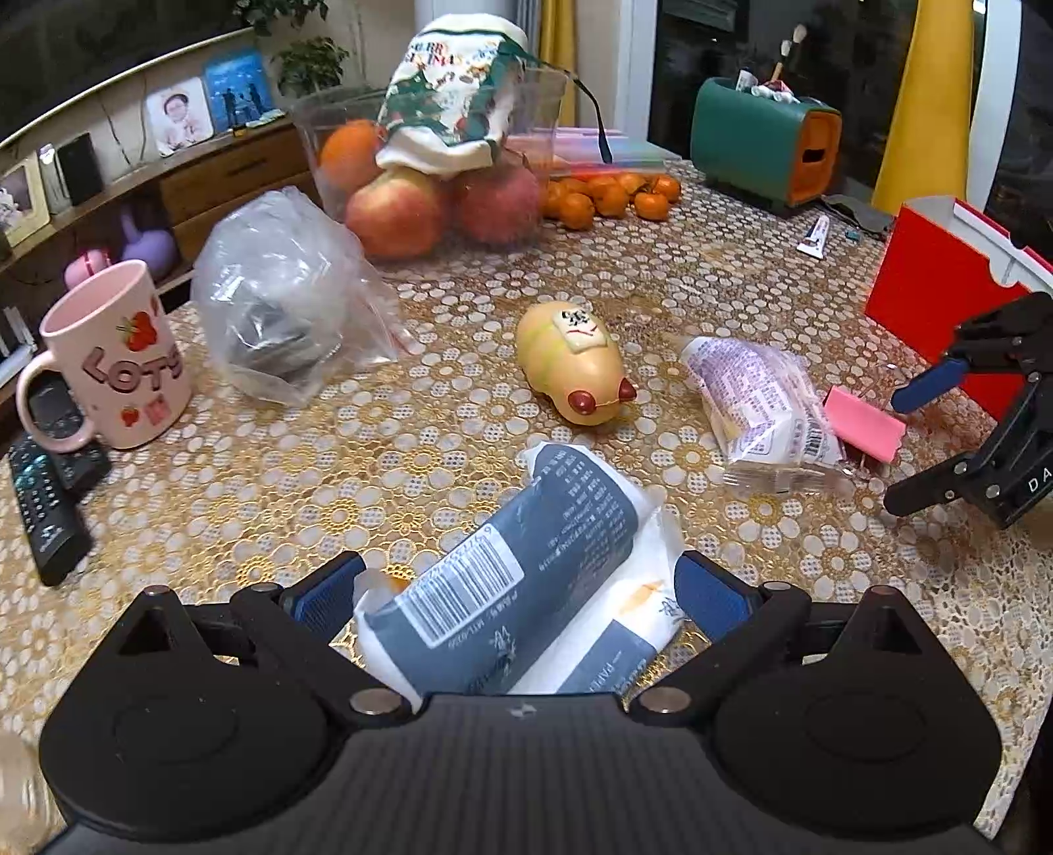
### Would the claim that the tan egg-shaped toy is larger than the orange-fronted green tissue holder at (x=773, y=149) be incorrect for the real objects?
yes

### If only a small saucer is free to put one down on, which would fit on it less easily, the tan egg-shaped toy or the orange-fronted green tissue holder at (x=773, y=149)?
the orange-fronted green tissue holder

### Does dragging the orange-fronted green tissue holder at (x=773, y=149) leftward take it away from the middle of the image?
no

